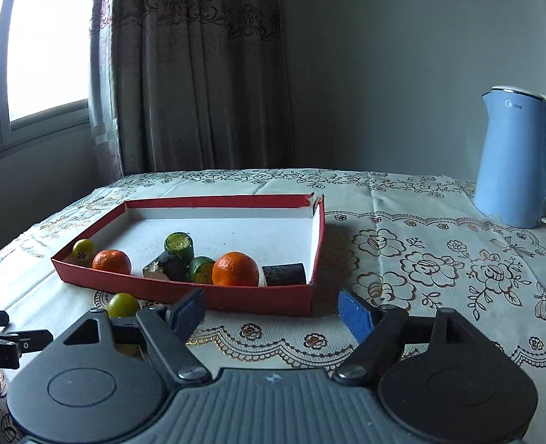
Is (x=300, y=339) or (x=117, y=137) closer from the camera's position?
(x=300, y=339)

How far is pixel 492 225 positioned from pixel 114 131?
0.973 metres

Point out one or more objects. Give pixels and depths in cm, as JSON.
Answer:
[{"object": "green fruit", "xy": [123, 305], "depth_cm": 19.4}]

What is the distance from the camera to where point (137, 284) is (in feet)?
0.741

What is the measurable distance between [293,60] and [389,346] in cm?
136.5

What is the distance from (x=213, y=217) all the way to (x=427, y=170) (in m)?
0.910

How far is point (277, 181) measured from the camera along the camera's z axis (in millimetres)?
550

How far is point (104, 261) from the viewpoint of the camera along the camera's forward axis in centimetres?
24.1

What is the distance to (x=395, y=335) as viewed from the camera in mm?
71

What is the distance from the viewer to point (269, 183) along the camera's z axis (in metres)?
0.541

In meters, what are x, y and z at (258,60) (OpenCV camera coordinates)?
(-0.064, -0.733, 1.077)

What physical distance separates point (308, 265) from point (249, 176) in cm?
36.7

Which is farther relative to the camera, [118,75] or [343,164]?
[343,164]

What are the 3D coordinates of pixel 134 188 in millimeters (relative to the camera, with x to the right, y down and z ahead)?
(-335, -83, 593)

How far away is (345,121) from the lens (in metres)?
1.115

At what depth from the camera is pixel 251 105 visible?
1.149 m

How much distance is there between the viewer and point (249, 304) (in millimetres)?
215

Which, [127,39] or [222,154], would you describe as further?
[222,154]
